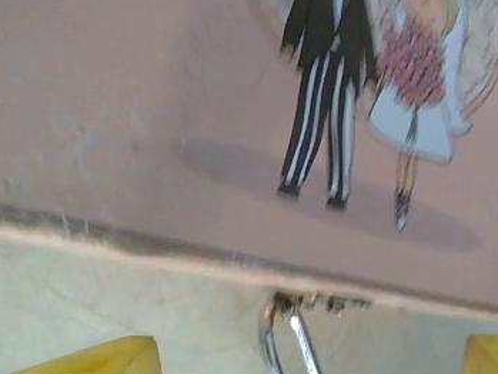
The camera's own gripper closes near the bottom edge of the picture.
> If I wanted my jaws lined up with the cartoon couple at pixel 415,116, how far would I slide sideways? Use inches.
Right: 1.2in.
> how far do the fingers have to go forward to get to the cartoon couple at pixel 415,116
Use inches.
3.3in.
